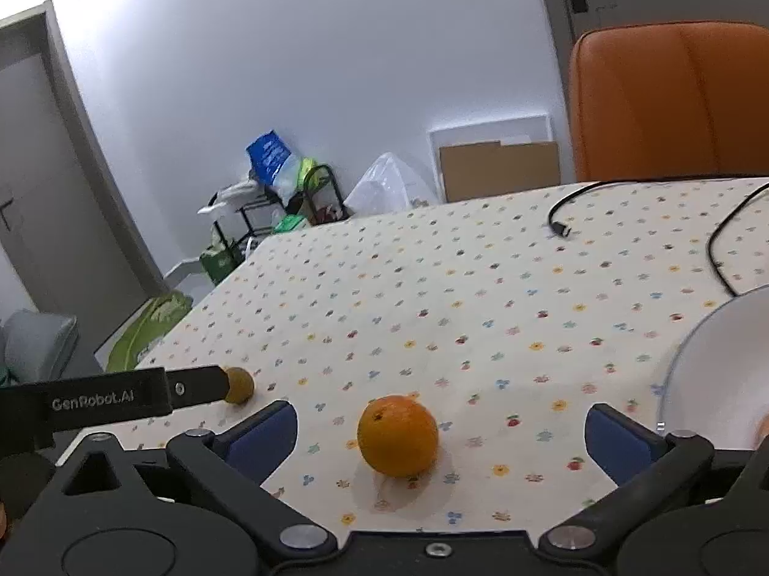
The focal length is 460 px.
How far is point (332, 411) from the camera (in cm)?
27.7
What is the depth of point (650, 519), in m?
0.06
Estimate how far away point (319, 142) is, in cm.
181.0
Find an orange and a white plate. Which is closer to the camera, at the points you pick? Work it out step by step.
Orange: at (396, 428), depth ≈ 21.0 cm
White plate: at (730, 373), depth ≈ 19.0 cm
Comparison: 19.0 < 21.0
Answer: white plate
